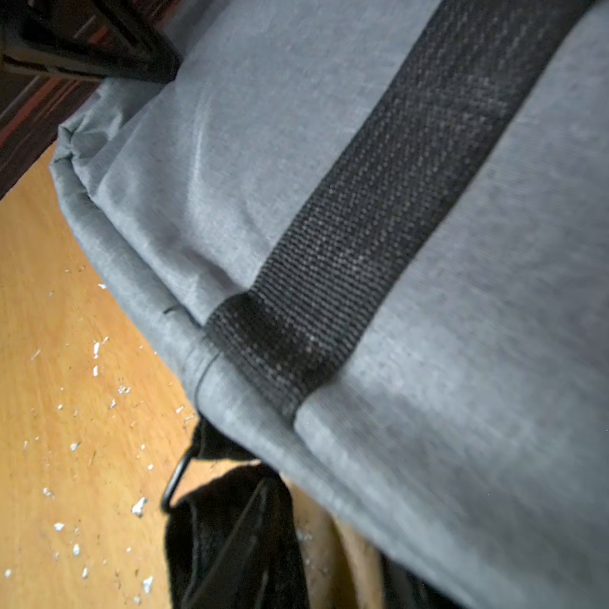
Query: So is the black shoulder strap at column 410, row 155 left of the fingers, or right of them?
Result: Should be right.
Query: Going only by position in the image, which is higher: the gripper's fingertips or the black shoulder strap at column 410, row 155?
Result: The black shoulder strap at column 410, row 155 is higher in the image.
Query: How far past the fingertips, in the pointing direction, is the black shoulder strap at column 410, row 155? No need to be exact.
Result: The black shoulder strap at column 410, row 155: 3 centimeters.
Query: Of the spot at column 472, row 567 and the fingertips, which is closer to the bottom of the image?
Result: The spot at column 472, row 567 is nearer the bottom of the image than the fingertips.
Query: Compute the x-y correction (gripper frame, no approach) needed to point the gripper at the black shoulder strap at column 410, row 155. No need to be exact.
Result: Go 2 centimeters right and 8 centimeters up.
